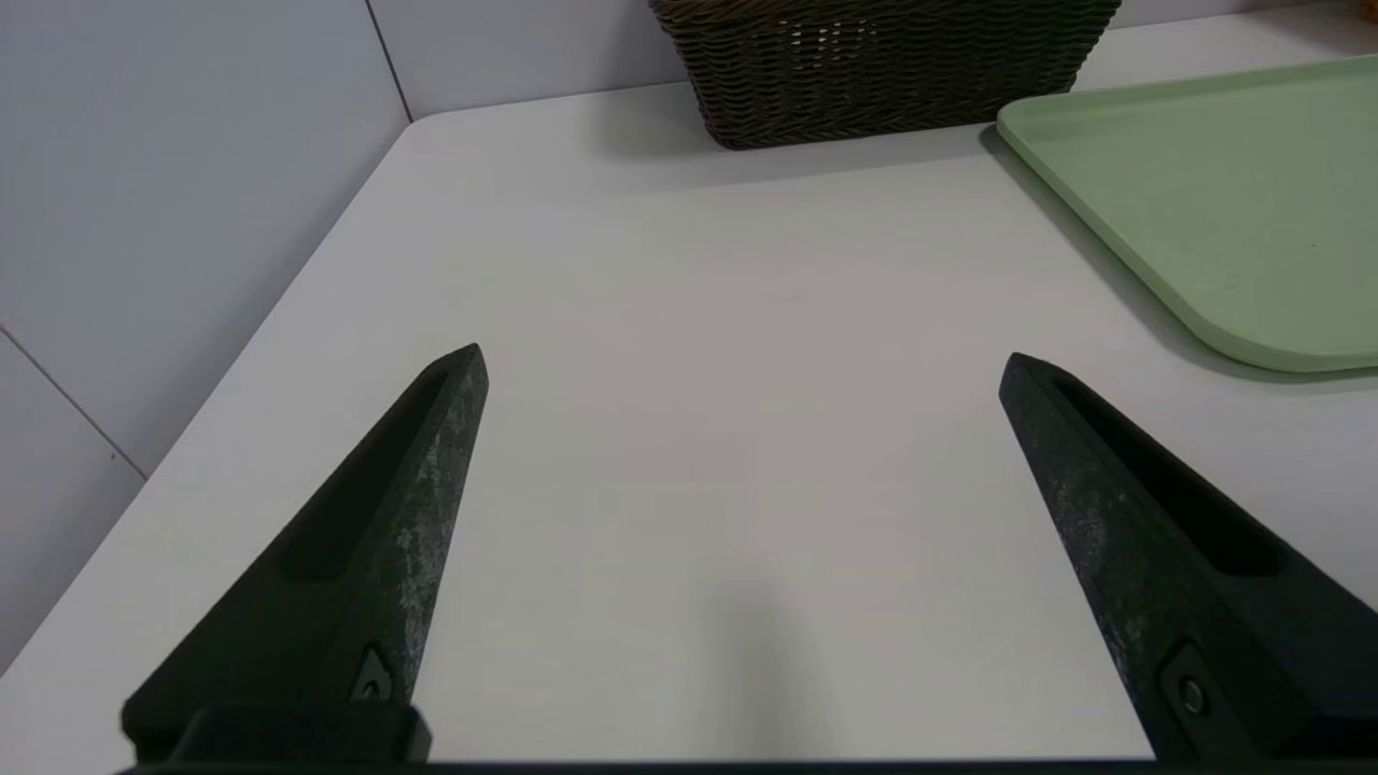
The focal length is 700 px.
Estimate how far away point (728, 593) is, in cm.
21.1
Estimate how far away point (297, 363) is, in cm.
33.0
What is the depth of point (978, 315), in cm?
29.9
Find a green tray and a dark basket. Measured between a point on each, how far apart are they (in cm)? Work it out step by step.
Green tray: at (1212, 170), depth ~ 36.5 cm
Dark basket: at (811, 68), depth ~ 41.1 cm
Gap in the image plane ~ 21.9 cm
Depth gap = 41.1 - 36.5 = 4.6 cm
Distance = sqrt(gap in the image plane**2 + depth gap**2) = sqrt(21.9**2 + 4.6**2) = 22.4 cm
